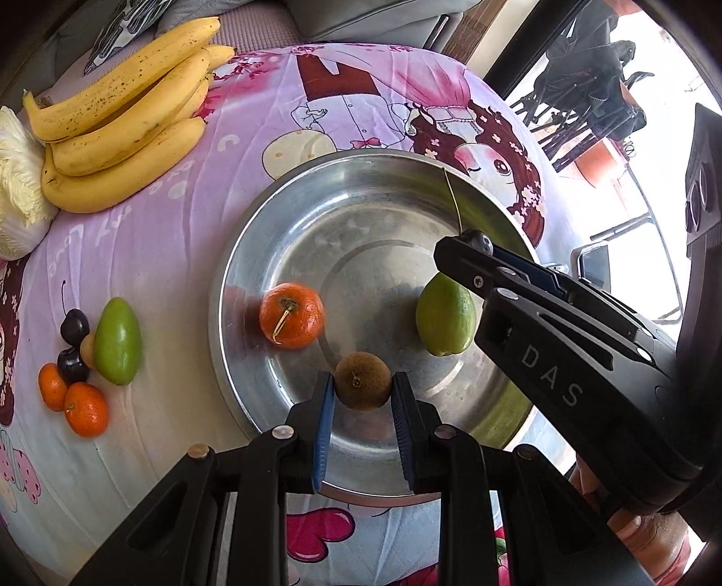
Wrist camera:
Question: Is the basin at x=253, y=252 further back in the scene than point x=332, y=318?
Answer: No

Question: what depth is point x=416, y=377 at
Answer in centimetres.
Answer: 18.3

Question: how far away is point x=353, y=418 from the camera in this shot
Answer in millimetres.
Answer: 169

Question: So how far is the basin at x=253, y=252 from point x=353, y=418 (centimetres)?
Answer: 12.1

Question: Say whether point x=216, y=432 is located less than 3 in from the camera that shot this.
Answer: No

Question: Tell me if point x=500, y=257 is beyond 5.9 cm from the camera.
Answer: Yes

